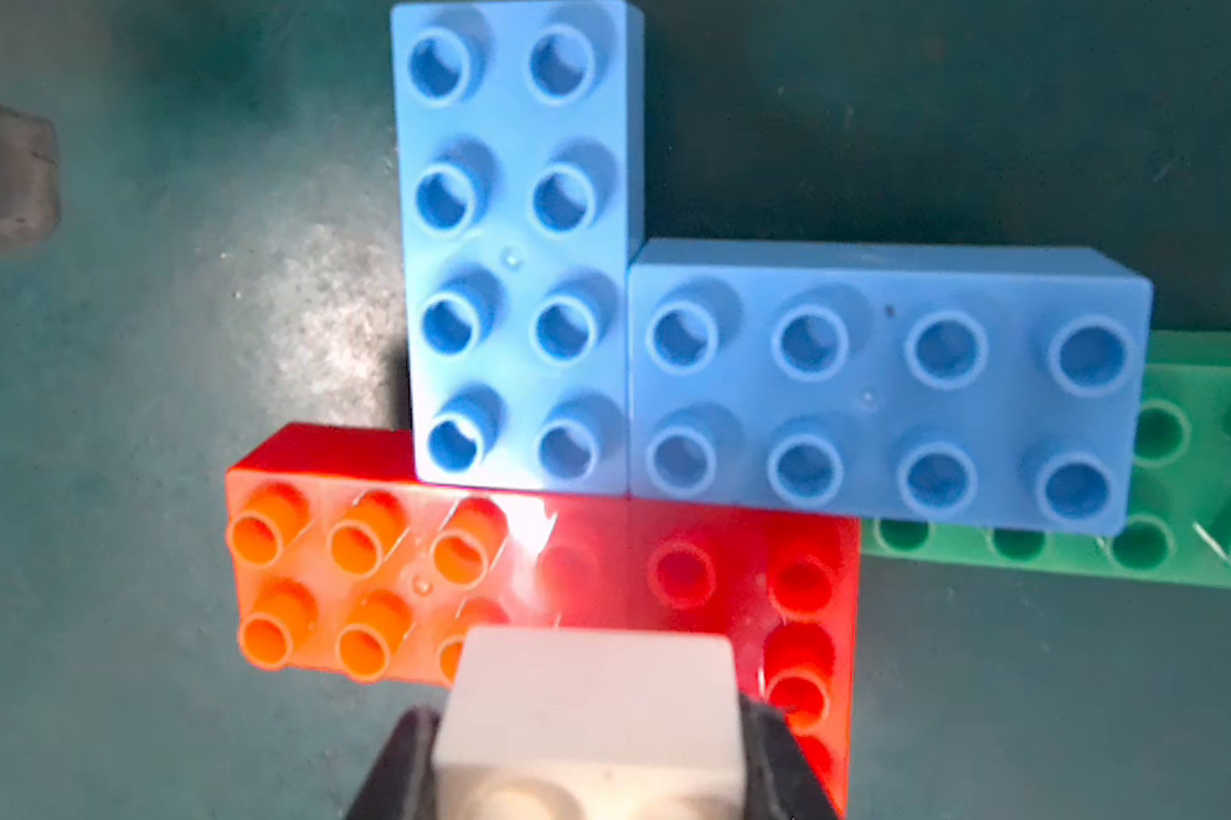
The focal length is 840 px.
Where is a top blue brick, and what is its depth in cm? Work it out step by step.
Pixel: (923, 383)
Edges: (631, 359), (1139, 395)
Size in pixels = √((1139 - 631)² + (395 - 359)²) = 509 px
True size ≈ 6.4 cm
Distance = focal length · true size / size in pixels = 840 · 6.4 / 509 = 10.6 cm
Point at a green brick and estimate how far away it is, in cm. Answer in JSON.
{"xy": [1230, 431], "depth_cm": 11.9}
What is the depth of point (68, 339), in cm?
18.3
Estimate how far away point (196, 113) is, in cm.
16.6
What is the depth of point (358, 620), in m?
0.137
